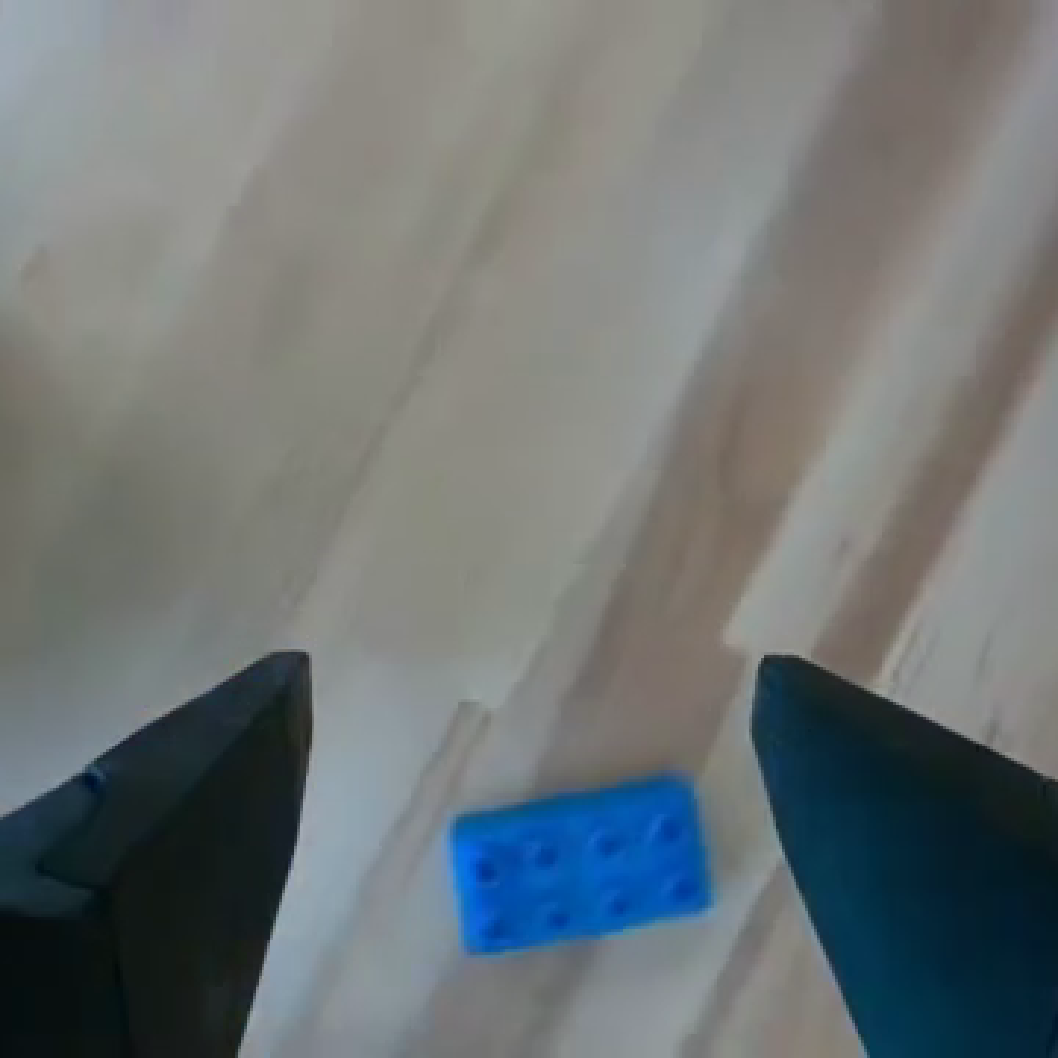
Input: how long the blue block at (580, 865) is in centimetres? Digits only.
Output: 6.7
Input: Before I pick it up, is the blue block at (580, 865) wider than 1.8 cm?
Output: Yes
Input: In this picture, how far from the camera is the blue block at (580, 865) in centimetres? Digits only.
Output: 25.5
